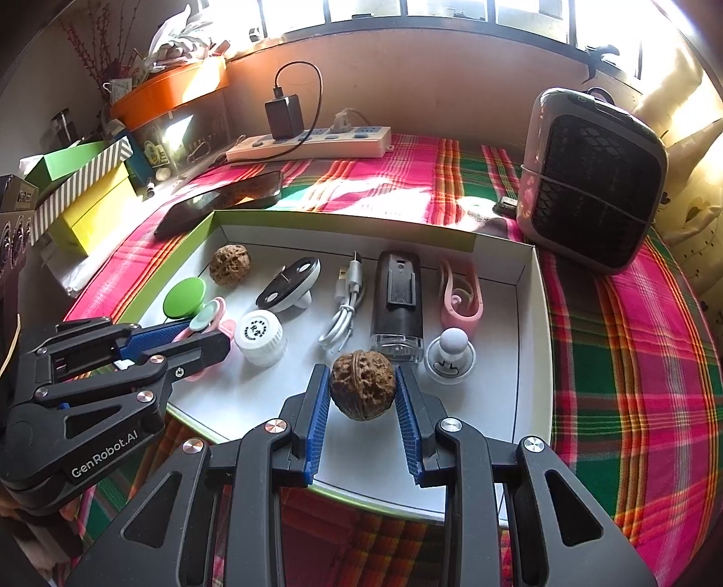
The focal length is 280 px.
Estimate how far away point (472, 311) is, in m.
0.139
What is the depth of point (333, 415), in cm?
12.7
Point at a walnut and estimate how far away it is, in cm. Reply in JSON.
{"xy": [363, 385], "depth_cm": 10.4}
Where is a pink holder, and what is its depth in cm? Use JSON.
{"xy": [459, 293], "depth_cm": 14.7}
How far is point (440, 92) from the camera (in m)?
0.340
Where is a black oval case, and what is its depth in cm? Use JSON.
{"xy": [289, 284], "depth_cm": 15.6}
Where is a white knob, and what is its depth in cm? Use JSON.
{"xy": [452, 349], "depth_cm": 11.1}
